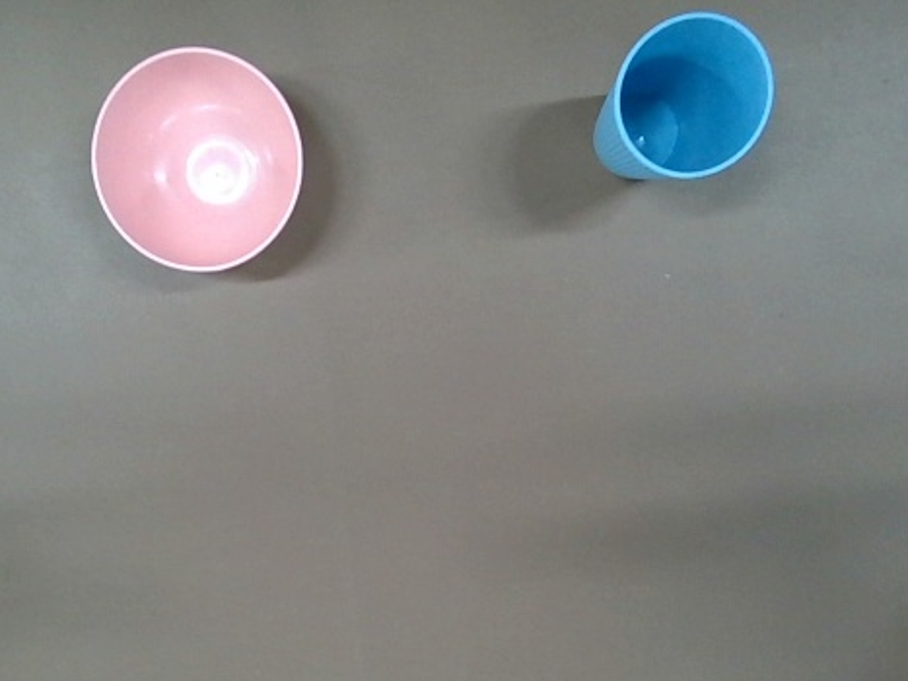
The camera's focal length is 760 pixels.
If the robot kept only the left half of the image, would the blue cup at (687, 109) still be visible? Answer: No.
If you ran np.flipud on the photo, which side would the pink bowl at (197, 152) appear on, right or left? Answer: Left.
